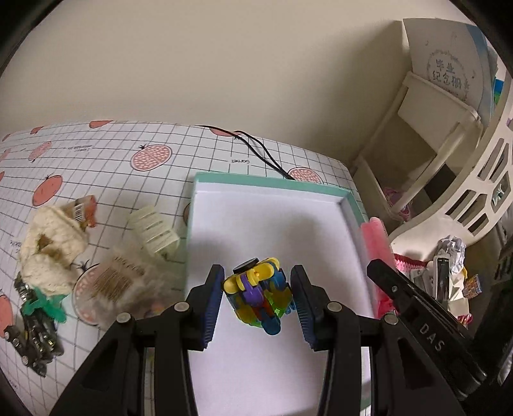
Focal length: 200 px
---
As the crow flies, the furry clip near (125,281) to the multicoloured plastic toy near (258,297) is 10.9 cm.
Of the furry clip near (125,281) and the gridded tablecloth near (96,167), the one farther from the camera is the gridded tablecloth.
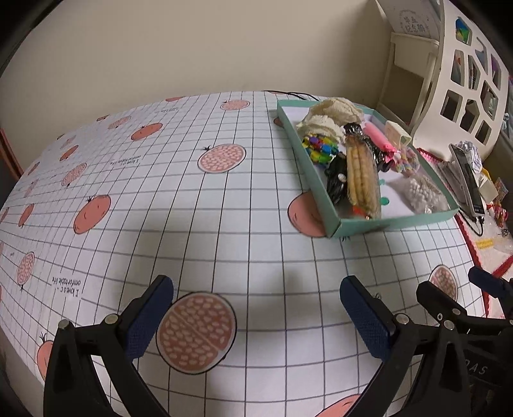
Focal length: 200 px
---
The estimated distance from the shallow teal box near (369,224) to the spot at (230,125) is 27.7 cm.
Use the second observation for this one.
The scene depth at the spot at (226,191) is 21.5 cm.
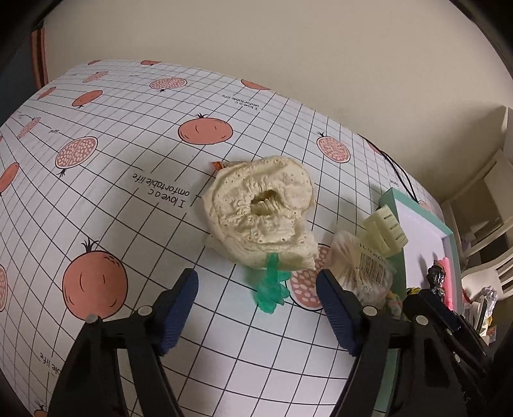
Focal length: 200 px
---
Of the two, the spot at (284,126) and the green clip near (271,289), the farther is the spot at (284,126).
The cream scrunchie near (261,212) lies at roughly 14.7 cm from the camera.
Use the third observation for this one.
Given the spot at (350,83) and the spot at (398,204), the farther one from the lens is the spot at (350,83).
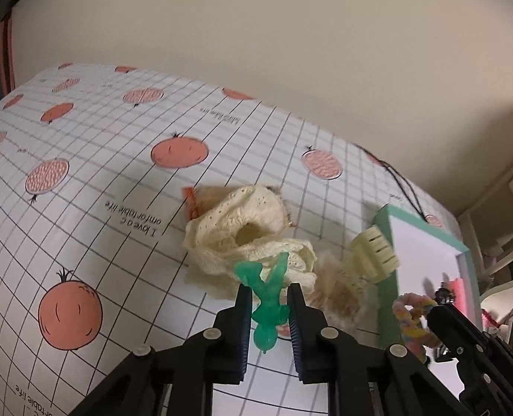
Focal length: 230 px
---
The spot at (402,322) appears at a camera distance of 12.8 cm.
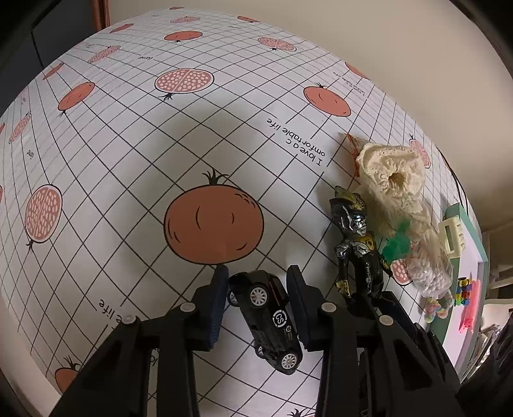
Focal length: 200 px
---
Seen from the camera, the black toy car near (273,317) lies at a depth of 9.3 cm.
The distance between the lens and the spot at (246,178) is 15.2 cm.
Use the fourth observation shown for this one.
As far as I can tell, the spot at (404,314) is 13.1 cm from the camera.
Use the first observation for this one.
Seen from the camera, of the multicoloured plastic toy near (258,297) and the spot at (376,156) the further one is the spot at (376,156).
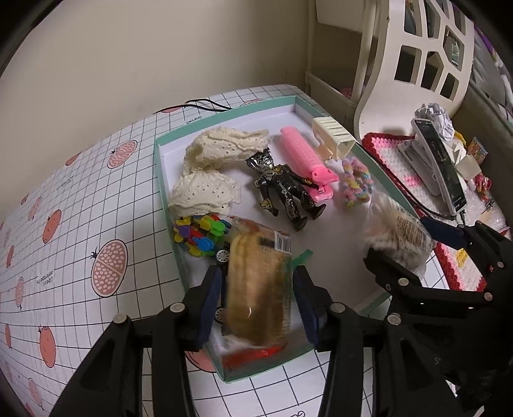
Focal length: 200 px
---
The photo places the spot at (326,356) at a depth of 12.9 cm.
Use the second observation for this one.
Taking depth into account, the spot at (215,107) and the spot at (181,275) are 36.6 cm apart.
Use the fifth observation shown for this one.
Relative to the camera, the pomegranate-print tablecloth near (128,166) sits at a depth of 13.5 cm.
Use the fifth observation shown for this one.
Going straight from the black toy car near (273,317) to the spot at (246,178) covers 10.3 cm.
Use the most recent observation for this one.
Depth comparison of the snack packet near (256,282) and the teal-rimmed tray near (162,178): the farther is the teal-rimmed tray.
